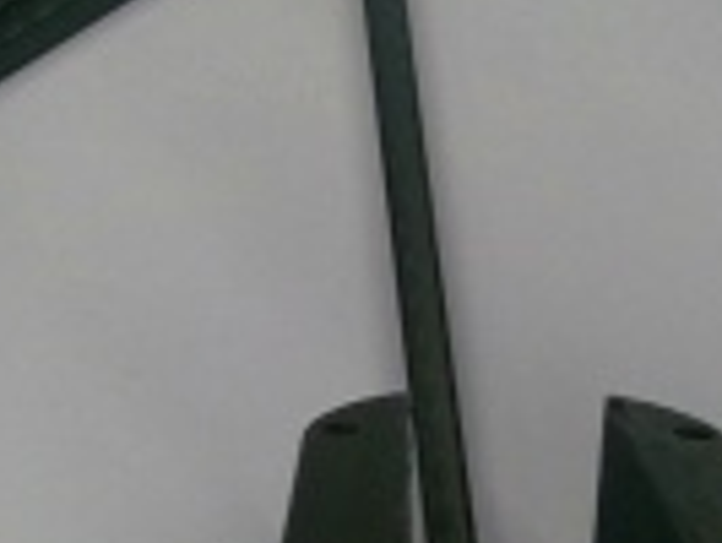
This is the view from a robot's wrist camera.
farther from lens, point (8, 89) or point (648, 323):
point (8, 89)
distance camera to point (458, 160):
6.0 inches
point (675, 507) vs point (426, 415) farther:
point (426, 415)
